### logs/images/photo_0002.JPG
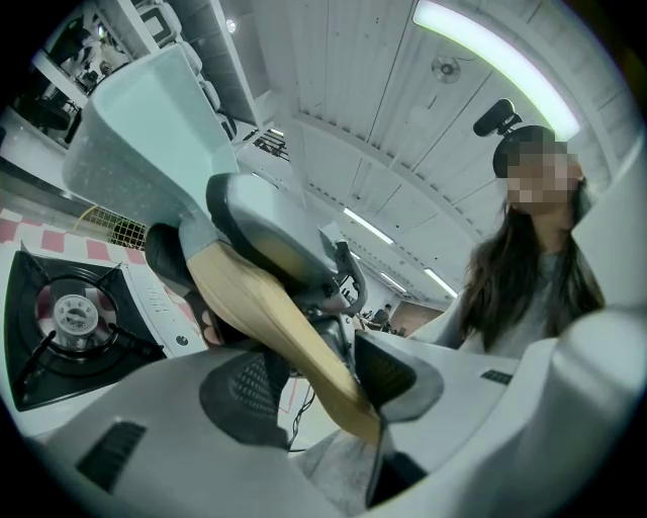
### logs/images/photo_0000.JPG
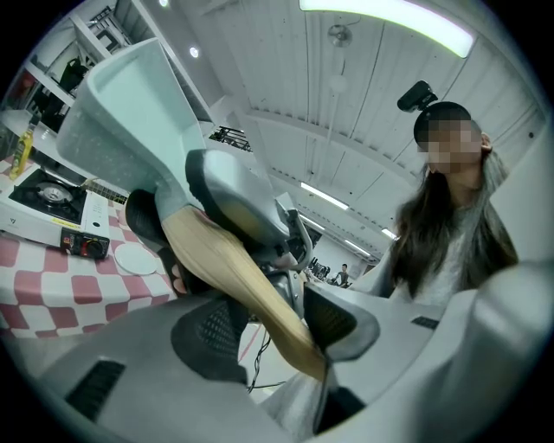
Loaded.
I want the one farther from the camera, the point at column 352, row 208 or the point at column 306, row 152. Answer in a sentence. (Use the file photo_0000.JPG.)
As for the point at column 352, row 208 and the point at column 306, row 152, the farther away is the point at column 352, row 208.
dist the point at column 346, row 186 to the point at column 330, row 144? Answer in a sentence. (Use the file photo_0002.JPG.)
A straight line from the point at column 346, row 186 to the point at column 330, row 144 would be 3.3 feet long.
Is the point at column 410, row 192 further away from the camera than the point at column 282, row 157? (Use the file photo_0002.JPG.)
no
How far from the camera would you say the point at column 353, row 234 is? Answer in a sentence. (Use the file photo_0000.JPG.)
The depth of the point at column 353, row 234 is 14.2 feet.
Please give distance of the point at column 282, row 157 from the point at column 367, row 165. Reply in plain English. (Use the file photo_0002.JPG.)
Straight-line distance, the point at column 282, row 157 to the point at column 367, row 165: 10.9 feet.
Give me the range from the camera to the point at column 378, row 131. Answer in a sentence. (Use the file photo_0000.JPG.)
Relative to the camera, the point at column 378, row 131 sits at a depth of 4.1 feet.
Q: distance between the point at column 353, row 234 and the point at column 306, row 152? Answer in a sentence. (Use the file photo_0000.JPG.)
The actual distance between the point at column 353, row 234 and the point at column 306, row 152 is close to 11.0 feet.
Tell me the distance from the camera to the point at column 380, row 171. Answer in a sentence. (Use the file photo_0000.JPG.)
Measured from the camera, the point at column 380, row 171 is 5.8 feet away.
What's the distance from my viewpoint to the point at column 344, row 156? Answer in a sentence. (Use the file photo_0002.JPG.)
The distance between the lens and the point at column 344, row 156 is 7.6 feet.
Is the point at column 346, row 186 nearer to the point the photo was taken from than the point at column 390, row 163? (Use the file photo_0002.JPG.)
no
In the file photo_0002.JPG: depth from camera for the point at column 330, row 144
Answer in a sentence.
From where the picture was taken, the point at column 330, row 144 is about 7.3 feet away.
